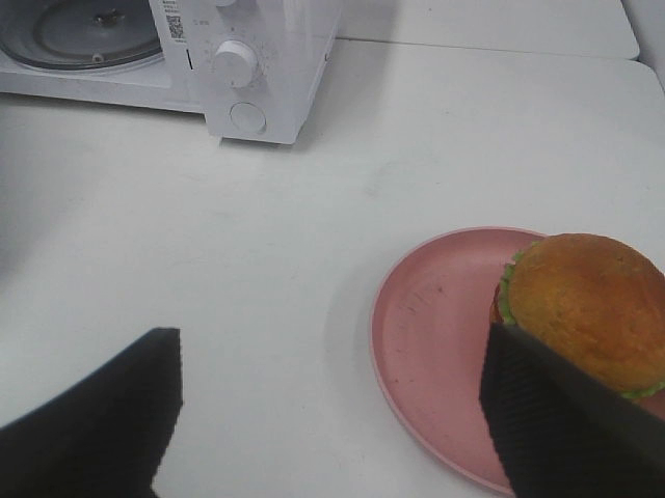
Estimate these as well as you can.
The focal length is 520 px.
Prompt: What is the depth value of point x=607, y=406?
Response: about 8.3 centimetres

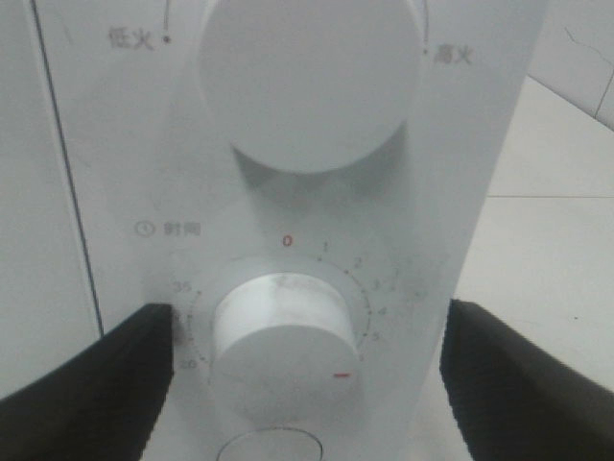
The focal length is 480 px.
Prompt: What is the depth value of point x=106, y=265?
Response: about 11.5 centimetres

